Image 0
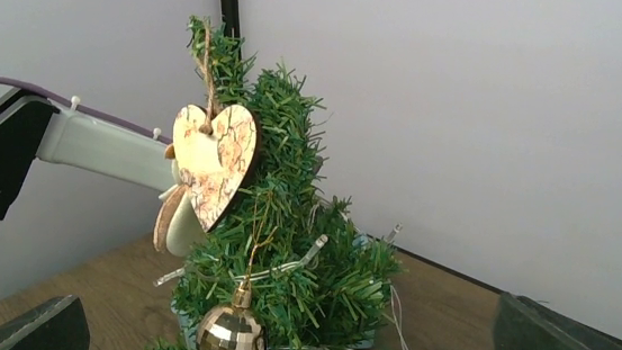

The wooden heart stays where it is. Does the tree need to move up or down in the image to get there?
up
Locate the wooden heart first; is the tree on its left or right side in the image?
right
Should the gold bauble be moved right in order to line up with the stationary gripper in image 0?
yes
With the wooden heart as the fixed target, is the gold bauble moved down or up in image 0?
up
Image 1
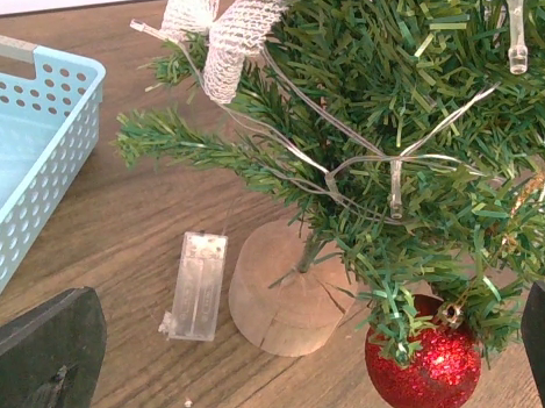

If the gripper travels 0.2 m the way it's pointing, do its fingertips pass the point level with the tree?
yes
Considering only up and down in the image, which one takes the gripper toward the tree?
up
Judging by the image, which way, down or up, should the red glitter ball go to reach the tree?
up
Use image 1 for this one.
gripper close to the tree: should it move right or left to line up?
right
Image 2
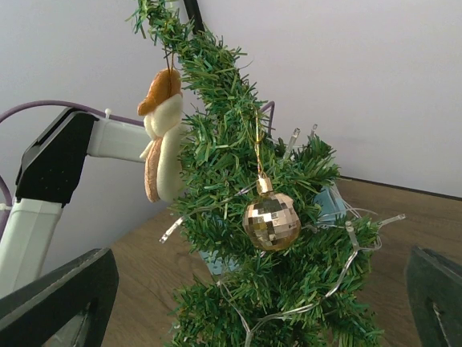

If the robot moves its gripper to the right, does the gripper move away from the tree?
no
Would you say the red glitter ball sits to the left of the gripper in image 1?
no
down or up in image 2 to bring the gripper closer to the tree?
down
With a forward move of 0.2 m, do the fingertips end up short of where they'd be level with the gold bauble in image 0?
no
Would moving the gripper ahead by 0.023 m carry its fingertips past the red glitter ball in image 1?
no
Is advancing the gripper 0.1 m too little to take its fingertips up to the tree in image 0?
yes
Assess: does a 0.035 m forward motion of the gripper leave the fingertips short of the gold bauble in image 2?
yes
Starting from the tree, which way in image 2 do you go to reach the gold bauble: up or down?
up
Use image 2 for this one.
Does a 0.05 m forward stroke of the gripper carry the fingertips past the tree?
no
